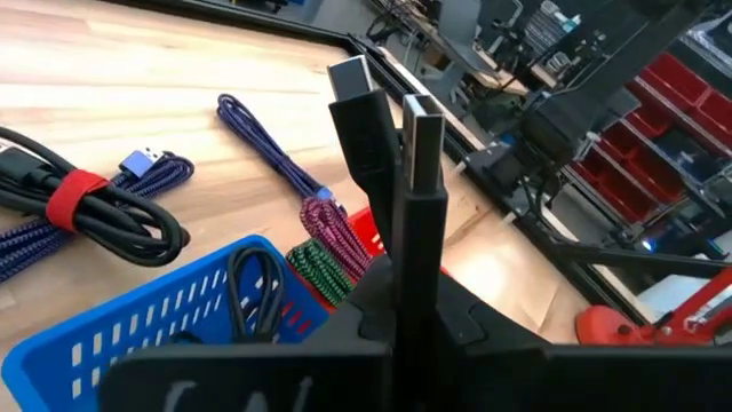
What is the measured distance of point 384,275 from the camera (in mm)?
89

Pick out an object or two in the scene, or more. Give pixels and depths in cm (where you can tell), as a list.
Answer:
- blue basket (149, 321): 16.6 cm
- red tie (69, 199)

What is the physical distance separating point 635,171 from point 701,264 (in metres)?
3.565

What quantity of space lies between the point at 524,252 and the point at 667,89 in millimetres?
3526

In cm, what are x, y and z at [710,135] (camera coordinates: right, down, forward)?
(273.0, -59.4, 293.1)

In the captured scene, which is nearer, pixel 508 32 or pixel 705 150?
pixel 508 32

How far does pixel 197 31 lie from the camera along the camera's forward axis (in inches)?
16.70

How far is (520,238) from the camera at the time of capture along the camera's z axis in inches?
21.51

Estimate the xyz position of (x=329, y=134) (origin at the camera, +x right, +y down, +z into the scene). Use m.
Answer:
(-0.046, -0.089, 0.438)

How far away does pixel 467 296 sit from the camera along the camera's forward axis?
3.01 inches

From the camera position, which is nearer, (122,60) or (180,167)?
(180,167)

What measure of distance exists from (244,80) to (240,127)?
100 millimetres

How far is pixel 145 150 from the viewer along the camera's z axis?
249 millimetres

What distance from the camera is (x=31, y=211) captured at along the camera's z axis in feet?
0.610

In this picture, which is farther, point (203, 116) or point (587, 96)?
point (587, 96)

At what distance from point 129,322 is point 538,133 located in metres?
0.513

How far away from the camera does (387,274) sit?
89 mm

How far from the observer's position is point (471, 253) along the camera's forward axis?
44.0cm
